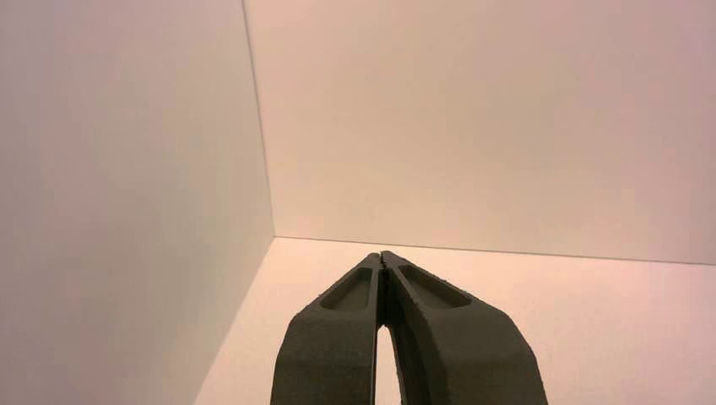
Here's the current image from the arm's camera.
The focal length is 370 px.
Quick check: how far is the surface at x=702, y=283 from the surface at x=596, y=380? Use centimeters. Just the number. 32.4
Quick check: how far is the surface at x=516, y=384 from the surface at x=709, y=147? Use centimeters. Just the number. 72.5
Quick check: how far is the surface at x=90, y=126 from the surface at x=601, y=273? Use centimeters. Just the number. 77.4
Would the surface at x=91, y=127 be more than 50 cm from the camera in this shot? No
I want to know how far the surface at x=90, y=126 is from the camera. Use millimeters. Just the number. 309
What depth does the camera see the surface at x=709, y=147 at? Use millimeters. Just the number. 563
